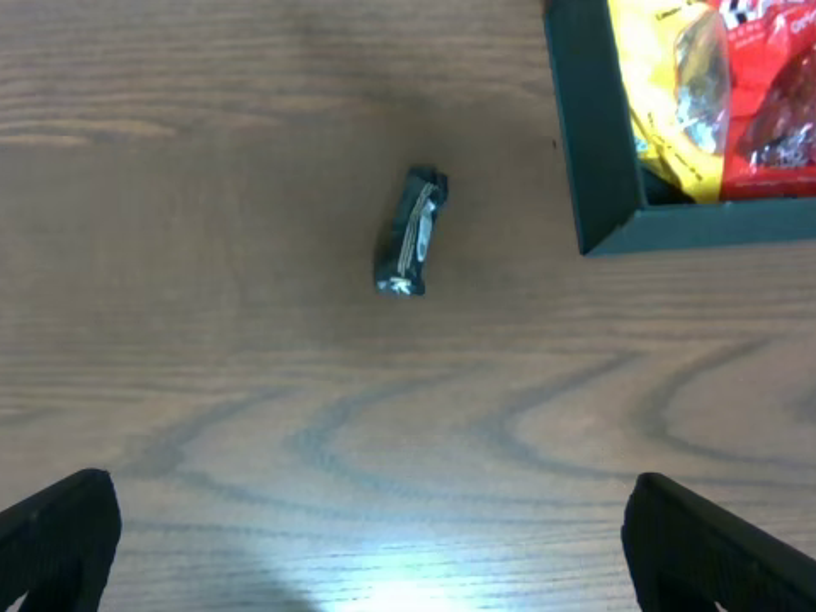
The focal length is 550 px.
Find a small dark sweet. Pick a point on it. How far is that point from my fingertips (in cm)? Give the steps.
Where the fingertips would meet: pixel (361, 502), depth ≈ 9.5 cm
Small dark sweet: pixel (402, 255), depth ≈ 33.3 cm
Ahead = object depth - fingertip depth = 33.3 - 9.5 = 23.8 cm
Right of the fingertips ≈ 2.2 cm
Down from the fingertips ≈ -6.4 cm
Total distance = √(ahead² + right² + down²) = √(23.8² + 2.2² + (-6.4)²) = 24.7 cm
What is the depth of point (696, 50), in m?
0.310
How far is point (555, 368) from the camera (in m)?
0.339
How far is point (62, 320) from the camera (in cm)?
35.3
